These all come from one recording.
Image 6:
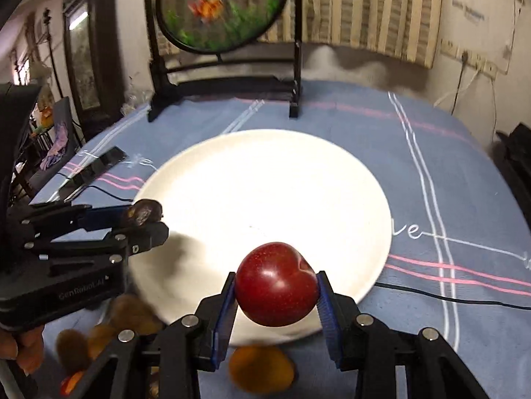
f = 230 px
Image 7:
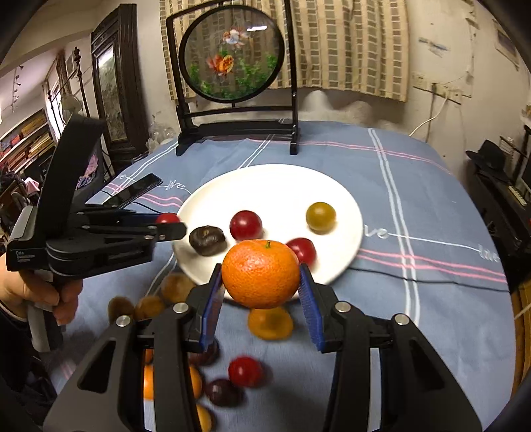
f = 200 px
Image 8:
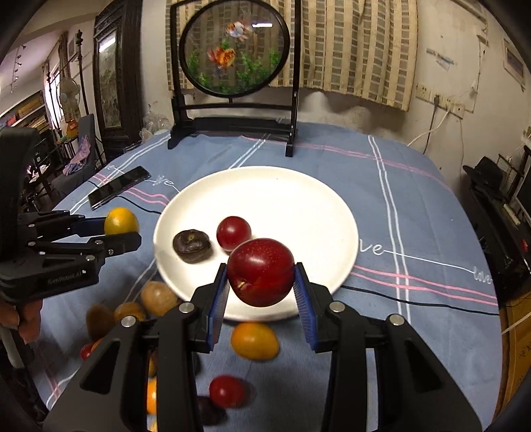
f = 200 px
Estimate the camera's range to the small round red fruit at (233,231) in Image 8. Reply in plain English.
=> 8.8 in, roughly.
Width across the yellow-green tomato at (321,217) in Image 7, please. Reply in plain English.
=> Maybe 1.6 in.
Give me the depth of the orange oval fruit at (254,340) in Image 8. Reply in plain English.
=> About 5.7 in from the camera.
